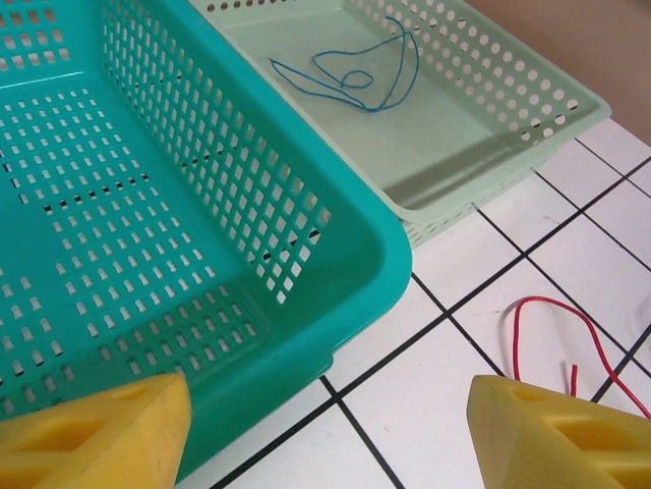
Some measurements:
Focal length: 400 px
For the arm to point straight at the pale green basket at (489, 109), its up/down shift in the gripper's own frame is 17 mm up.
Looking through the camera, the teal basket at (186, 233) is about 266 mm away.
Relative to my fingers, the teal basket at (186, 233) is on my left.
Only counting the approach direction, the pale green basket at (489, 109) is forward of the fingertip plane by 356 mm.
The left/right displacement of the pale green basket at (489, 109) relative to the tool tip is 165 mm right.
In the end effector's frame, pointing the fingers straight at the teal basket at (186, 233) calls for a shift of 93 mm left and 38 mm down.
